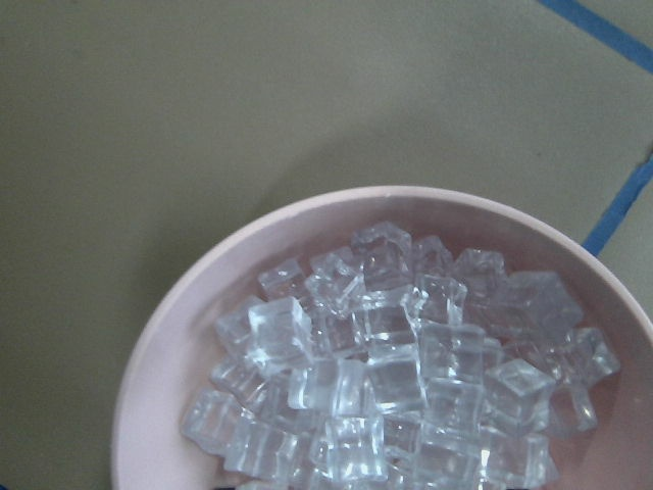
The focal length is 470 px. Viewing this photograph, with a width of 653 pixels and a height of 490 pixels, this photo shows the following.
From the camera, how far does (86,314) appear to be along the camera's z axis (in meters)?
0.269

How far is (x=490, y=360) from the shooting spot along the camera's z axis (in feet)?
0.653

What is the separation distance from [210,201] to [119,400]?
0.404 feet

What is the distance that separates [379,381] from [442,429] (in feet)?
0.109

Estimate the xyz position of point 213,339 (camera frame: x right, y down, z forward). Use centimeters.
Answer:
(-5.3, 4.4, 21.9)

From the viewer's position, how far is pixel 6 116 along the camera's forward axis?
263 mm

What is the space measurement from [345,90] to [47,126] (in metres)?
0.166

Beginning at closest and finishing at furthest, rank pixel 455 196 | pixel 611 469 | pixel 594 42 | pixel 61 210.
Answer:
pixel 455 196
pixel 611 469
pixel 594 42
pixel 61 210

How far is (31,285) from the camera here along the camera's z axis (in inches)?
10.63

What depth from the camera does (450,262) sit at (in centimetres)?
20.9

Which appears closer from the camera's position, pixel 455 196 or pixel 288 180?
pixel 455 196

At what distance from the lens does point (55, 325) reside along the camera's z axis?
0.271 m

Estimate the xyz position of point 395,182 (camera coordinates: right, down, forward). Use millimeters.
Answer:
(36, -33, 252)

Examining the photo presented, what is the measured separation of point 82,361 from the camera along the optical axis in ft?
0.891

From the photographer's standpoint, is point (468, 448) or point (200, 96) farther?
point (200, 96)

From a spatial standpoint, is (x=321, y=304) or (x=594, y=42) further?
(x=594, y=42)

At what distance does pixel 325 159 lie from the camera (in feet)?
0.830

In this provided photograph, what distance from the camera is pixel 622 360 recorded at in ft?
0.572

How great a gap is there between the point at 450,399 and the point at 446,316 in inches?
1.34

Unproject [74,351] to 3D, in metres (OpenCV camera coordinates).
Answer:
(-0.145, 0.062, 0.271)

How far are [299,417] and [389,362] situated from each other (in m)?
0.048

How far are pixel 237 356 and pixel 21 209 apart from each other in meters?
0.158

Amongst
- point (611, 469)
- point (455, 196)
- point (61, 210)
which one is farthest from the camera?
point (61, 210)
